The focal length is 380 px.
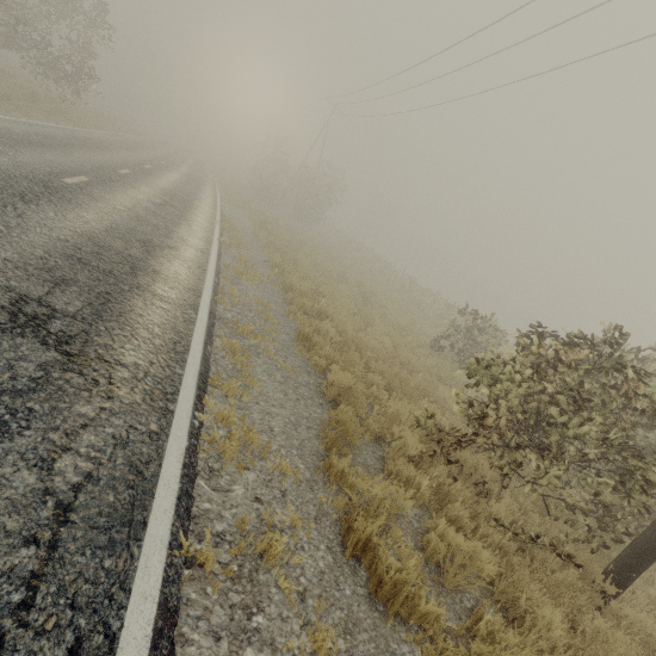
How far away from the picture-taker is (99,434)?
3081 mm

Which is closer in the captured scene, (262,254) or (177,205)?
(177,205)

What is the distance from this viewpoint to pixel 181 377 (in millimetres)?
4432

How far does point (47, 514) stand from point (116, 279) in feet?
13.2

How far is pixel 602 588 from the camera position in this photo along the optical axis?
192 inches

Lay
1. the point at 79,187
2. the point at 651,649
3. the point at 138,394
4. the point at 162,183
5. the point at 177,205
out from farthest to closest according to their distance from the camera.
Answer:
the point at 162,183 > the point at 177,205 > the point at 79,187 > the point at 651,649 > the point at 138,394

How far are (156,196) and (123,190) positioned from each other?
6.18 feet

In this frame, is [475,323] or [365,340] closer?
[365,340]

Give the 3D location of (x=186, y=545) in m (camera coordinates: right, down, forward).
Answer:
(-1.02, 1.57, 2.78)

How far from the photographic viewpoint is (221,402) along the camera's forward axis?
4.63 m

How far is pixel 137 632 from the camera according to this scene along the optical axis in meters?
2.12

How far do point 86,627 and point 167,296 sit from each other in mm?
4816

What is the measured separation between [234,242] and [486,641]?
12.9m

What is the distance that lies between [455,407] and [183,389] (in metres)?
3.83

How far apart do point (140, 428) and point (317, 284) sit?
10.9 metres

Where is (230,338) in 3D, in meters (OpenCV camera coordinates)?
(-1.64, 0.16, 6.42)

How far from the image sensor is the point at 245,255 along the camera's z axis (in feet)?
40.6

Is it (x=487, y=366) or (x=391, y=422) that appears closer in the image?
(x=487, y=366)

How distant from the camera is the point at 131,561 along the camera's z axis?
2.41m

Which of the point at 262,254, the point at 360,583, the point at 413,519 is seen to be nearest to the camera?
the point at 360,583

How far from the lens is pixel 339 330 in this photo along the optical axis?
9237 mm

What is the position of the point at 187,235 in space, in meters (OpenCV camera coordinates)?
(-3.84, -2.55, 10.35)

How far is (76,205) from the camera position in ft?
24.7
